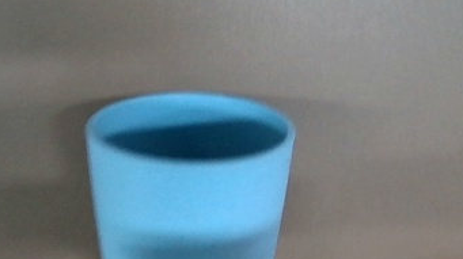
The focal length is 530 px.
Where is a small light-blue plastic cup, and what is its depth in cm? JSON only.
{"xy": [188, 166], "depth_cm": 18.3}
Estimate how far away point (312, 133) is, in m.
0.24
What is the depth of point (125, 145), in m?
0.23
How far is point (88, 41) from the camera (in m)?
0.22
